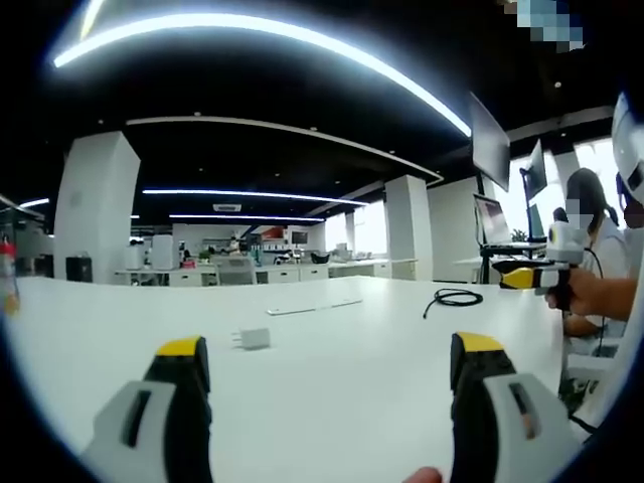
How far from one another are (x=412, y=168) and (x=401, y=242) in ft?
5.765

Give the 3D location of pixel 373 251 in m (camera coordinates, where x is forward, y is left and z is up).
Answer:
(6.165, -1.385, -0.296)

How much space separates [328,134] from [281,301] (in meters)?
3.012

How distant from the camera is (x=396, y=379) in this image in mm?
202

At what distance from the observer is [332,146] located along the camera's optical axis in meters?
3.533

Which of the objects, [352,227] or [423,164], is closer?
[423,164]

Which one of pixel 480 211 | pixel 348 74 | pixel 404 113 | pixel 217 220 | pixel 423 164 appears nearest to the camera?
pixel 480 211

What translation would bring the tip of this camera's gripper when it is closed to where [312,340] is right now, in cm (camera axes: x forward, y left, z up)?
(22.7, 2.3, -12.8)

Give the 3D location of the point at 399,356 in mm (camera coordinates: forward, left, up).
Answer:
(262, -106, -168)

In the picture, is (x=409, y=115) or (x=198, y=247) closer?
(x=409, y=115)

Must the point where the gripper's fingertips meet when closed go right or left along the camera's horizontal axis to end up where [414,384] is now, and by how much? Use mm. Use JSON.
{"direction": "right", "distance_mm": 101}

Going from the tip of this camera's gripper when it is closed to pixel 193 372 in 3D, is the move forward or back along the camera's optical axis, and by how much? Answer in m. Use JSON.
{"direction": "back", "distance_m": 0.062}

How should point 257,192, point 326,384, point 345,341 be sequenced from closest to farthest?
point 326,384 < point 345,341 < point 257,192

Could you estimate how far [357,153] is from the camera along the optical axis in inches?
151.11

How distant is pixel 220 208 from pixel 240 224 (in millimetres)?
846

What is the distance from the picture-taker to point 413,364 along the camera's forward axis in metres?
0.232

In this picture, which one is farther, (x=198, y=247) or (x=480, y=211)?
(x=198, y=247)

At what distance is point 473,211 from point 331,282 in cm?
475.2

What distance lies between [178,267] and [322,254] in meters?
2.437

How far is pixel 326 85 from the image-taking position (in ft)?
6.745

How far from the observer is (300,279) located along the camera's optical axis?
104.14 inches

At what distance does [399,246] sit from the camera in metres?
4.734

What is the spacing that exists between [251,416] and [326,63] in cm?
261.3

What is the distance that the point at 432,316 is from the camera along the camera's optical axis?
0.423 meters

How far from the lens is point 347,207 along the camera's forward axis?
6554mm

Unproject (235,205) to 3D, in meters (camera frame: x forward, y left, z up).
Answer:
(5.731, 2.645, 1.025)

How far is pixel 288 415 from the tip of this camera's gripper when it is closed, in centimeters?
12.2
